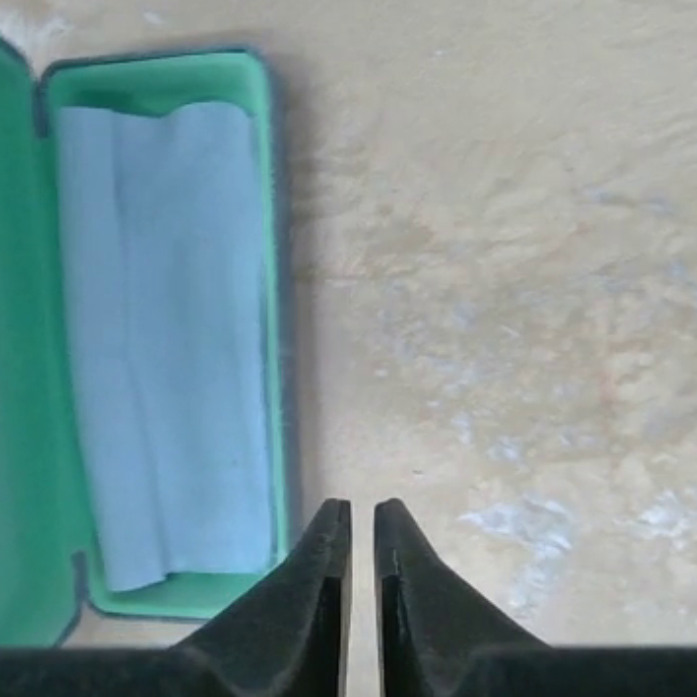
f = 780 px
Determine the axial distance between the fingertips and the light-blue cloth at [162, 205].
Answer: around 10.6 centimeters
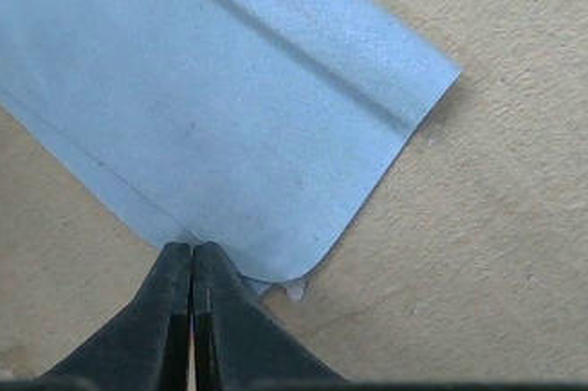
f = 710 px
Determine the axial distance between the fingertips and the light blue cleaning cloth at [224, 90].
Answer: around 2.3 centimeters
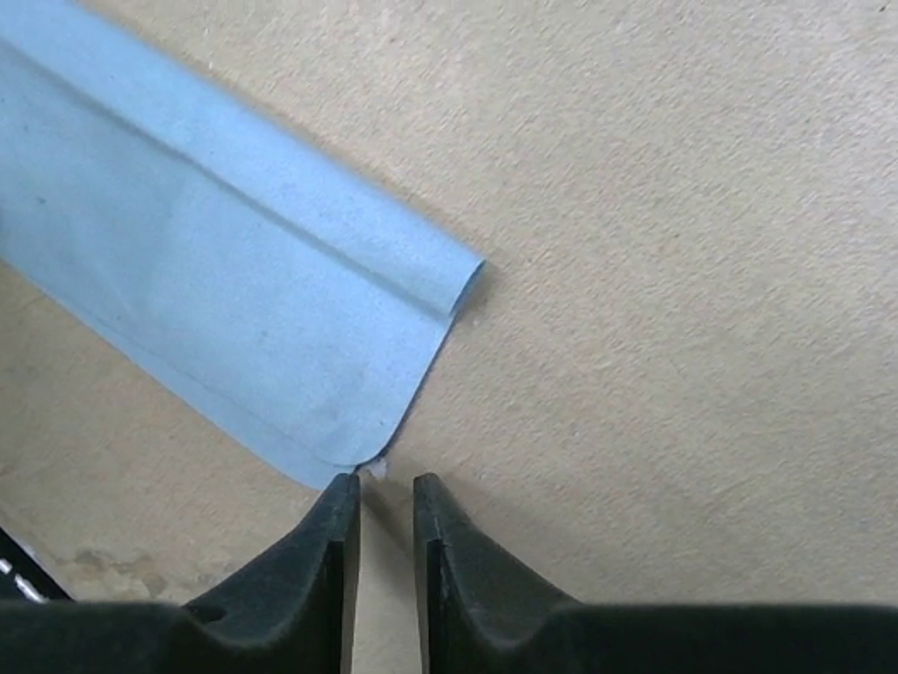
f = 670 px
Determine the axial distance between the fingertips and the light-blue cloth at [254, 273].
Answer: around 3.9 centimeters
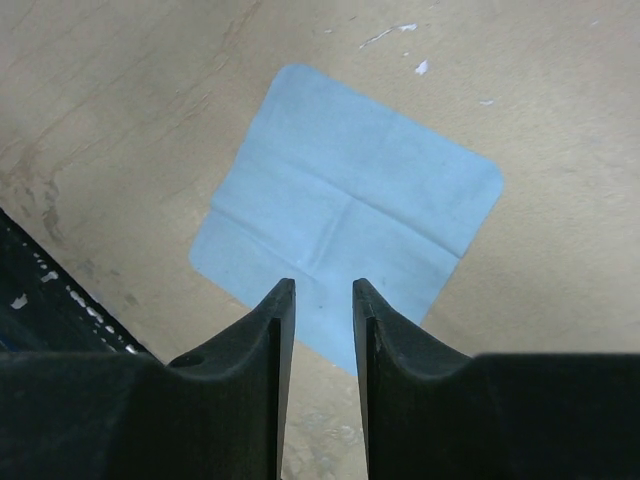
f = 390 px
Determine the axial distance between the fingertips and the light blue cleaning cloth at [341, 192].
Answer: around 7.6 centimeters
